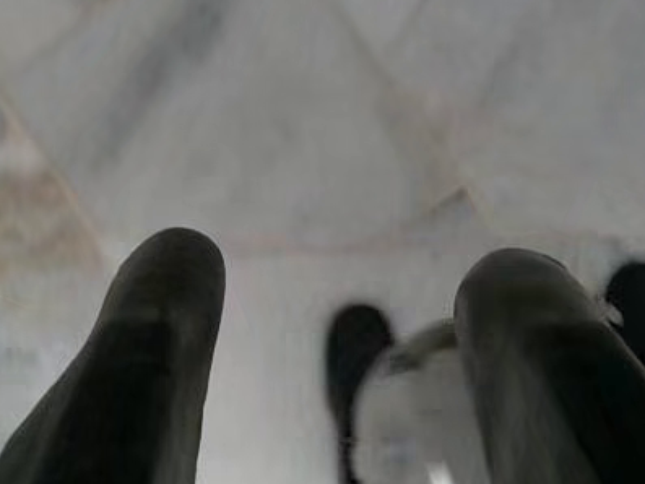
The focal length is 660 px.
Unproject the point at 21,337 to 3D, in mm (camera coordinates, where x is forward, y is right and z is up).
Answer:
(629, -294, -93)

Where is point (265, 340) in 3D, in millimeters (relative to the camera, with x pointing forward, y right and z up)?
(639, -56, -96)

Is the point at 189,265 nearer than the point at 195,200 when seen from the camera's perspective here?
Yes

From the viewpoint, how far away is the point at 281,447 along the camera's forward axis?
639 millimetres

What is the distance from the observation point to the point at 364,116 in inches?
25.33

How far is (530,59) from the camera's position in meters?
0.652

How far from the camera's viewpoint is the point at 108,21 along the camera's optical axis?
2.070 ft

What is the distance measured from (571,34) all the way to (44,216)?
54.0cm

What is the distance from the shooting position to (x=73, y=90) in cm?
63.0

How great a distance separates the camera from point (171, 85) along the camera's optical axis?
24.97 inches

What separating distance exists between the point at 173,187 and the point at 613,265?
0.435 metres

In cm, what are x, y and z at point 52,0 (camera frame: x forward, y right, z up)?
(62.9, -26.1, 23.3)

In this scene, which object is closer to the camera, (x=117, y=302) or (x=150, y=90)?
(x=117, y=302)

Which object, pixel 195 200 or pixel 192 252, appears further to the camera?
pixel 195 200

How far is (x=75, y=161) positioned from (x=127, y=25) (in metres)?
0.141

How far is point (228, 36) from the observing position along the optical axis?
636 mm

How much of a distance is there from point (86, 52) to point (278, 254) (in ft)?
0.882

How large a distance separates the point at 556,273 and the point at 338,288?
0.545 metres

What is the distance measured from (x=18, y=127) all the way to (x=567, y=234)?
1.784 feet

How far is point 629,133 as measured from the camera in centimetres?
65.6

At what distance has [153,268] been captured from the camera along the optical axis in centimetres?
8.4
